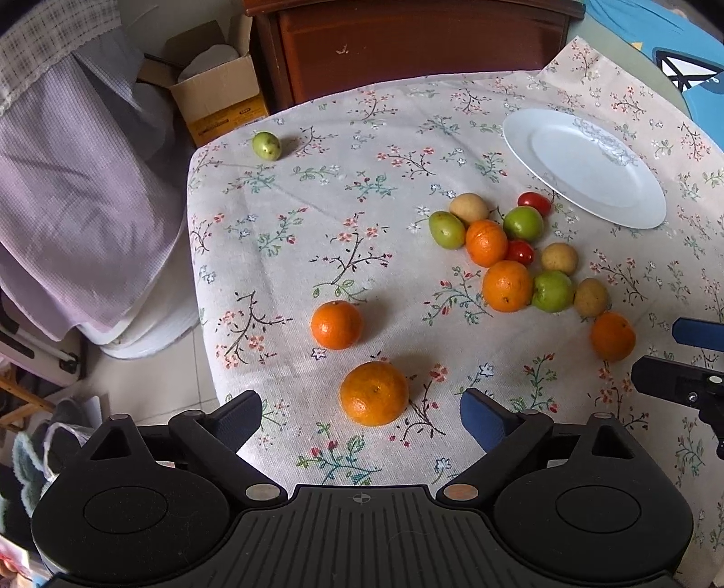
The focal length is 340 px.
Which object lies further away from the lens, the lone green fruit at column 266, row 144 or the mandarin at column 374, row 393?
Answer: The lone green fruit
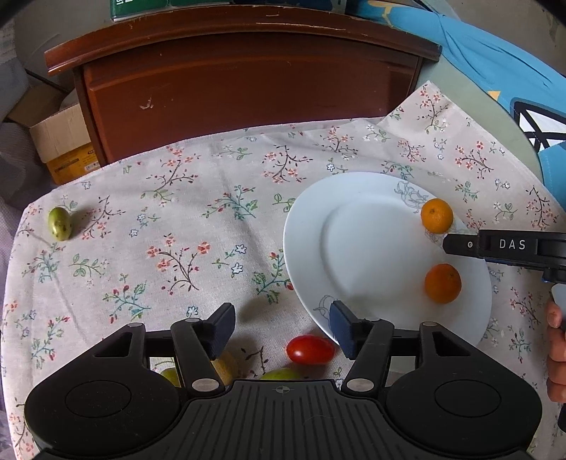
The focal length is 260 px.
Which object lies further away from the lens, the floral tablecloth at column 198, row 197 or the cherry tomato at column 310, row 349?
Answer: The floral tablecloth
